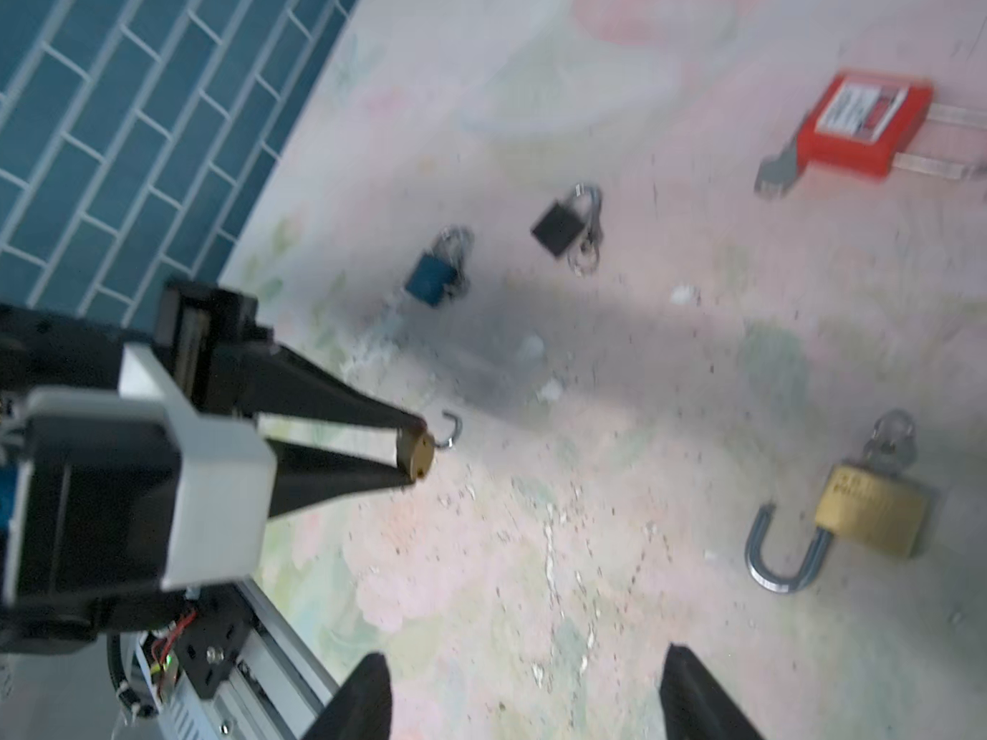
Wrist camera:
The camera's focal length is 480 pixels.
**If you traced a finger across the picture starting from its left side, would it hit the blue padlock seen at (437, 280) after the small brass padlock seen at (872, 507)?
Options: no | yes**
no

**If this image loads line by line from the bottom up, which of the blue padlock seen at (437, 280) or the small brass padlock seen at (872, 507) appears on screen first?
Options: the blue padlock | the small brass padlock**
the small brass padlock

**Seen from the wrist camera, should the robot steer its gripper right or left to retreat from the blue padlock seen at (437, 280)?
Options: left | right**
right

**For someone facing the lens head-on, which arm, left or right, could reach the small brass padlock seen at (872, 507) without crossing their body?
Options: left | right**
left

